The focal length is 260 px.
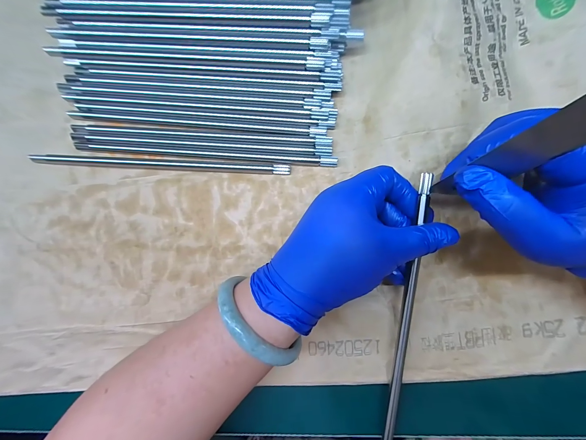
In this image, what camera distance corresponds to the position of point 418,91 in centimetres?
18.9

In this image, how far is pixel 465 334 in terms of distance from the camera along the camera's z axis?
194mm

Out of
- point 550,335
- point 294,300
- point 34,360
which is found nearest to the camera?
point 294,300

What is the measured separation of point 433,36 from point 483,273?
18.0 cm

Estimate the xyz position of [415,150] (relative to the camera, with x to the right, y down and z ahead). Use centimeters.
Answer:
(9.1, -5.2, 19.2)

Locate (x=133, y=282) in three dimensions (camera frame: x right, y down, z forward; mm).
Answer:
(-135, 53, 218)

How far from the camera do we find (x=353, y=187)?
16.0 centimetres

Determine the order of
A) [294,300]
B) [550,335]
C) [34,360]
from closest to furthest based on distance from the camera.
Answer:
[294,300], [550,335], [34,360]

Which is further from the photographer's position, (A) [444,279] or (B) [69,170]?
(B) [69,170]

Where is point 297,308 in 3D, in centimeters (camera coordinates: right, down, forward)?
(0.2, 4.8, 14.0)

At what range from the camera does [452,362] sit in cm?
19.4

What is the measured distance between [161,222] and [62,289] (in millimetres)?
107

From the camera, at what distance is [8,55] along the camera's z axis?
251mm

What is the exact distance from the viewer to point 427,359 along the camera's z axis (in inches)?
7.65

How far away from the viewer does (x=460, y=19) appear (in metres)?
0.19

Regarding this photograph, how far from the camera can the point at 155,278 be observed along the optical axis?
0.21 meters

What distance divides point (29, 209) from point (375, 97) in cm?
31.7

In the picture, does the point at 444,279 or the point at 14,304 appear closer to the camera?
the point at 444,279

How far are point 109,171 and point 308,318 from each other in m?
0.22

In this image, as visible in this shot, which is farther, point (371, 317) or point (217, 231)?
point (217, 231)

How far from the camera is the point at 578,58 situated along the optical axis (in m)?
0.18

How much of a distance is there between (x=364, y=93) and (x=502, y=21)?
0.11 meters

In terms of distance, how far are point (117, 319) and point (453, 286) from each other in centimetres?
27.7
